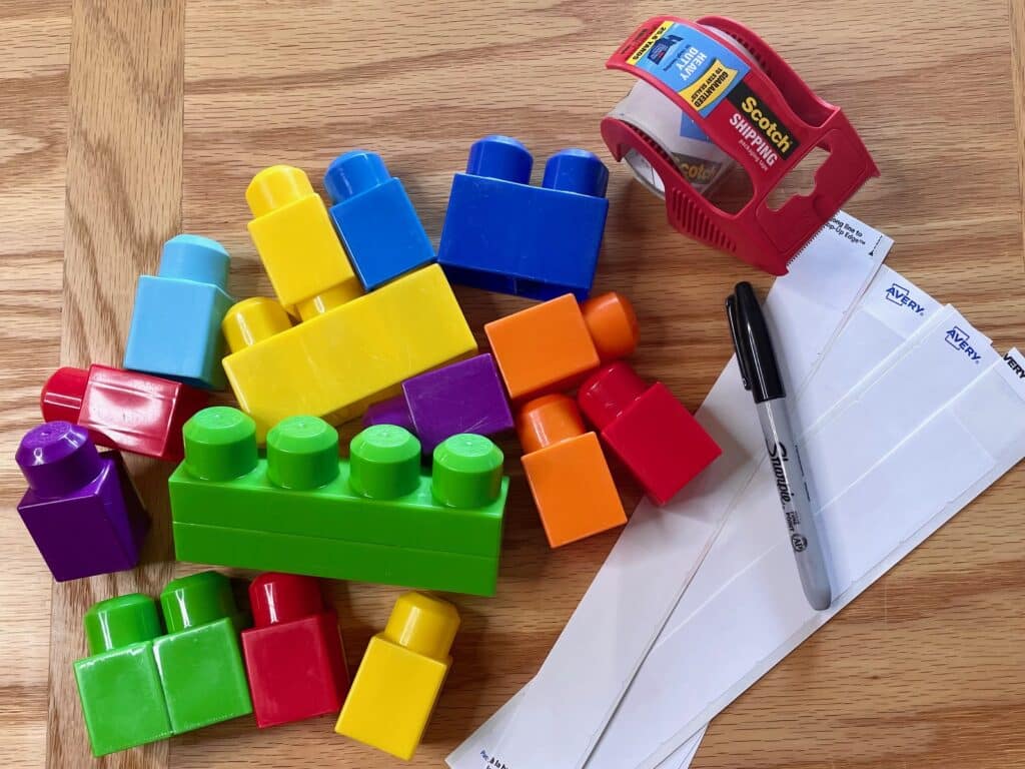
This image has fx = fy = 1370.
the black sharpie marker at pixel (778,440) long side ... 13.3 cm.
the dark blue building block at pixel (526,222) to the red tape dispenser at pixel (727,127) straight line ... 8.6 cm.
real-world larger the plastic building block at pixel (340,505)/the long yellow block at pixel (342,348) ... The plastic building block.
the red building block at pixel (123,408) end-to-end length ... 5.7 cm.
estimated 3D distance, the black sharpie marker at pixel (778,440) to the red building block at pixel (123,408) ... 25.8 cm.
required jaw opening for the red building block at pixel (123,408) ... 3.0 cm.
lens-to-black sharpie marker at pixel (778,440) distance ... 54.4 cm.
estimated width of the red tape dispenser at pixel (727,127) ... 7.1 cm.
